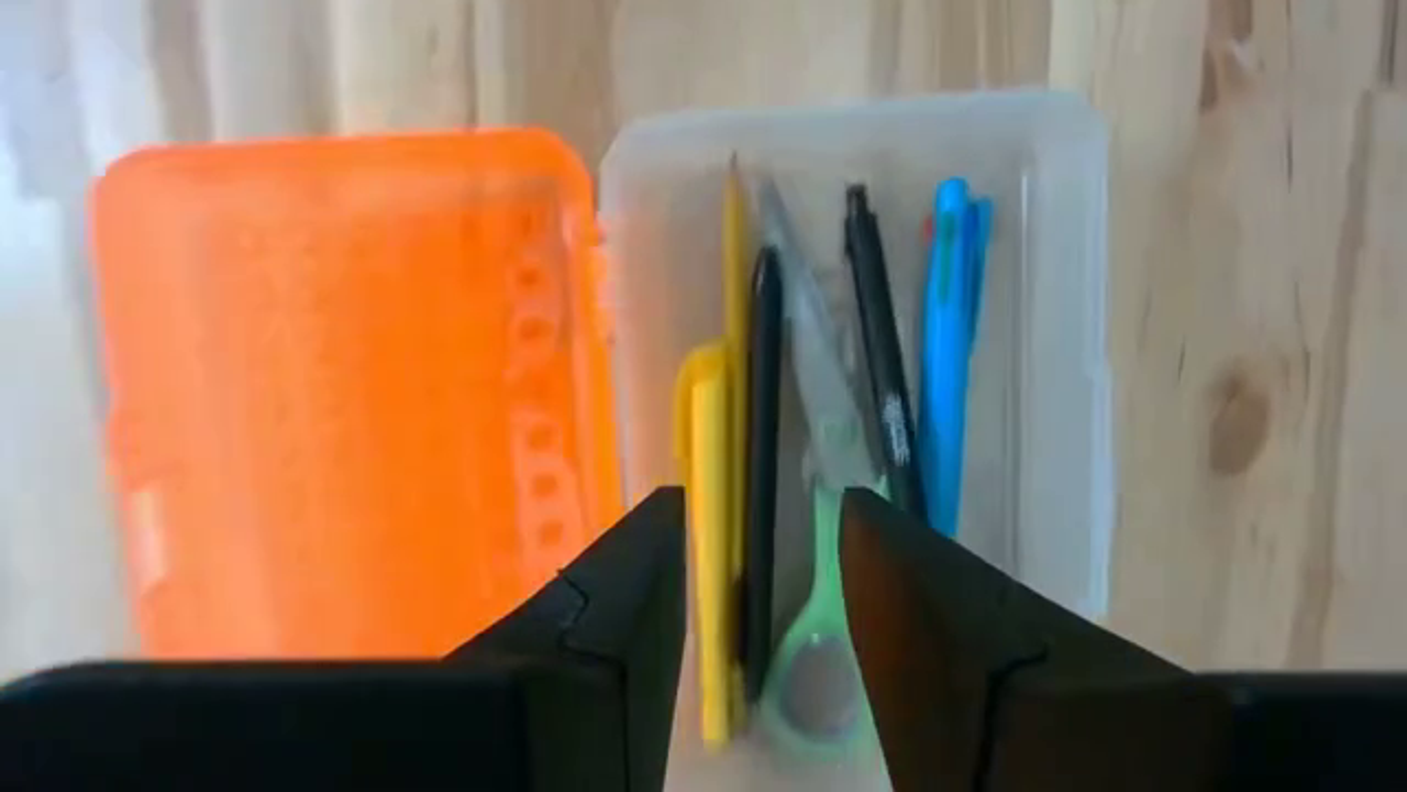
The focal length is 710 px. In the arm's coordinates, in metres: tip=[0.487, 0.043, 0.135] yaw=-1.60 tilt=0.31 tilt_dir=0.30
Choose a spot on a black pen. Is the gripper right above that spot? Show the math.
Black pen: at (862, 227)
Going straight down, the gripper lands at: (779, 444)
Gap right in the picture ~ 0.025 m
Gap up in the picture ~ 0.065 m
Picture right, in the arm's axes = (cos(yaw), sin(yaw)) = (cos(-1.60), sin(-1.60)) = (-0.029, -1.000)
Picture up, in the arm's axes = (-sin(yaw), cos(yaw)) = (1.000, -0.029)
Move = gap right * picture right + gap up * picture up = 0.025 * (-0.029, -1.000) + 0.065 * (1.000, -0.029) = (0.064, -0.027) m
Target = tip + move = (0.487, 0.043) + (0.064, -0.027) = (0.551, 0.016) m
Distance to move = sqrt(0.064**2 + (-0.027)**2) = 0.069 m
Lined up (within 0.02 m)? 0.069 >= 0.02, so no
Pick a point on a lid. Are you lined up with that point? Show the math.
Lid: at (363, 425)
Going straight down, the gripper lands at: (779, 444)
Gap right in the picture ~ -0.136 m
Gap up in the picture ~ 0.004 m
Picture right, in the arm's axes = (cos(yaw), sin(yaw)) = (cos(-1.60), sin(-1.60)) = (-0.029, -1.000)
Picture up, in the arm's axes = (-sin(yaw), cos(yaw)) = (1.000, -0.029)
Move = gap right * picture right + gap up * picture up = -0.136 * (-0.029, -1.000) + 0.004 * (1.000, -0.029) = (0.008, 0.136) m
Target = tip + move = (0.487, 0.043) + (0.008, 0.136) = (0.495, 0.179) m
Distance to move = sqrt(0.008**2 + 0.136**2) = 0.136 m
Lined up (within 0.02 m)? 0.136 >= 0.02, so no
